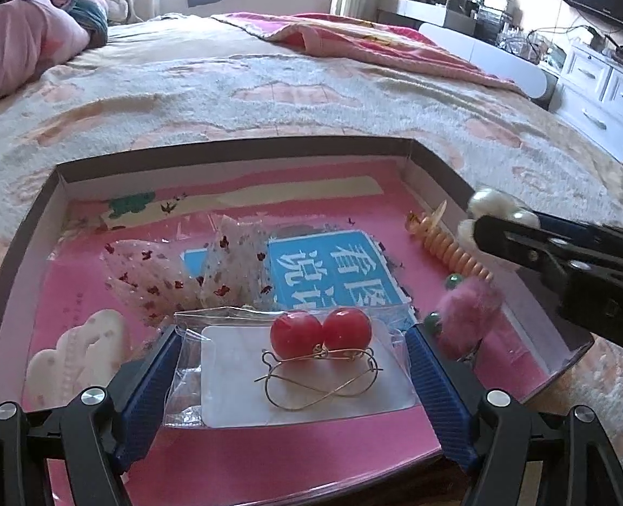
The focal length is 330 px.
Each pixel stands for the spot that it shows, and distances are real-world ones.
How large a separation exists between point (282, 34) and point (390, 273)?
0.689 meters

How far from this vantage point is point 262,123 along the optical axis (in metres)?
0.344

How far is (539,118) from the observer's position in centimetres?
63.9

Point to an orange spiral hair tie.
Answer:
(452,251)

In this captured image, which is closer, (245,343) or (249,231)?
(245,343)

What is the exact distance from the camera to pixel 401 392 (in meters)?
0.105

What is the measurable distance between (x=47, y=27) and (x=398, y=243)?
2.645ft

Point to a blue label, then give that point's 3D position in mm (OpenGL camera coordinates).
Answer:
[338, 270], at (16, -10, -194)

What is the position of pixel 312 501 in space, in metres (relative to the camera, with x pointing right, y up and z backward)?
(0.001, -0.073, -0.077)

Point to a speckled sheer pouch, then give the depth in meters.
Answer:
(236, 269), 0.141 meters

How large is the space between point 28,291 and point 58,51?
740 millimetres

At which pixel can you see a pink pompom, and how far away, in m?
[463, 313], 0.151 m

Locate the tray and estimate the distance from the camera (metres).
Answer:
(241, 148), 0.236 metres

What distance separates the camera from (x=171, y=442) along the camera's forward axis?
112 mm

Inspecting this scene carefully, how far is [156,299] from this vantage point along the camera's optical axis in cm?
13.2

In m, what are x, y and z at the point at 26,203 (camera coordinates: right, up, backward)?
(-0.250, 0.043, -0.212)

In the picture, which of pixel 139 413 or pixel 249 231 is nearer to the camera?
pixel 139 413

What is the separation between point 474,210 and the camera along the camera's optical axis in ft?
0.507

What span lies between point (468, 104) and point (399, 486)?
599 mm

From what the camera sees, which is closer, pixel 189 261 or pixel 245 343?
pixel 245 343

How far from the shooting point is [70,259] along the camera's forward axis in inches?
6.74

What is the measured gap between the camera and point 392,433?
12.9 centimetres
